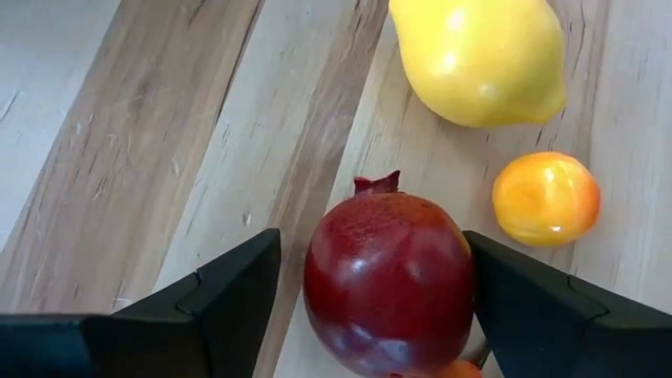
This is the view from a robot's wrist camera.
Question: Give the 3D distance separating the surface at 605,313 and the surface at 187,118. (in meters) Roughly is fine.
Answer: 0.12 meters

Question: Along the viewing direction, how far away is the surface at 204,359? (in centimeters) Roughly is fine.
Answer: 6 centimeters

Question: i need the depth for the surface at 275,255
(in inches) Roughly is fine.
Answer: 4 inches

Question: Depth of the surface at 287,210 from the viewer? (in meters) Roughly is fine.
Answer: 0.11 meters

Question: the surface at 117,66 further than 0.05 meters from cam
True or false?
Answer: true

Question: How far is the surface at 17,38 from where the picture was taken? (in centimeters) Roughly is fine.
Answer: 11 centimeters

